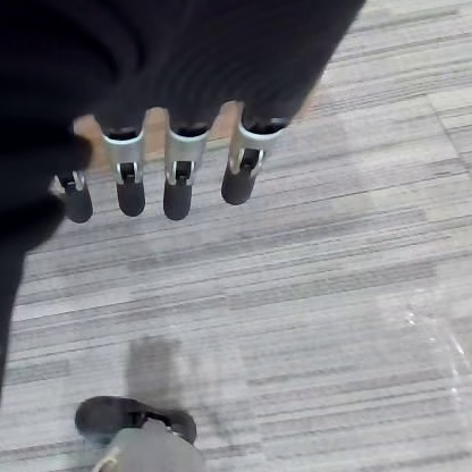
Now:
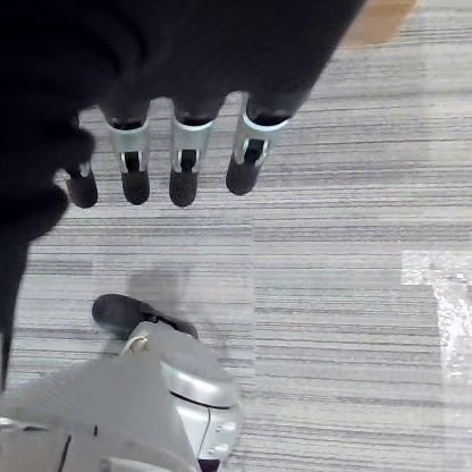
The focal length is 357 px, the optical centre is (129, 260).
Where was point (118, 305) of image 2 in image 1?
[102, 409]
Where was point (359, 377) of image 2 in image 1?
[375, 440]
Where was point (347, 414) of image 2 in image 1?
out of view
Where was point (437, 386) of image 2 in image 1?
[457, 434]
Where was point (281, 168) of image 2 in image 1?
[241, 236]
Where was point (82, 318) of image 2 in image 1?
[65, 428]
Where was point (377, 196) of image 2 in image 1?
[335, 249]
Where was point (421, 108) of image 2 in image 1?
[351, 165]
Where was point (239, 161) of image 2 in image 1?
moved
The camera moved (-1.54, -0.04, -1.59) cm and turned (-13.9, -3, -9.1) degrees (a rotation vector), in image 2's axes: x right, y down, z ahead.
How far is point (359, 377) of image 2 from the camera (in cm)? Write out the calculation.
Match in image 1: (375, 440)
Lens distortion: small
With the camera's turn undone = (375, 440) rotated by (13.9, 3, 9.1) degrees = (354, 380)
Parallax in x = 354 - 359 = -5 px, too small to triangulate
Depth by eye ≈ 54.9 cm
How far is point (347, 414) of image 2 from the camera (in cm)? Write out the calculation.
Match in image 1: out of view, so can't triangulate
Depth by eye ≈ 54.7 cm
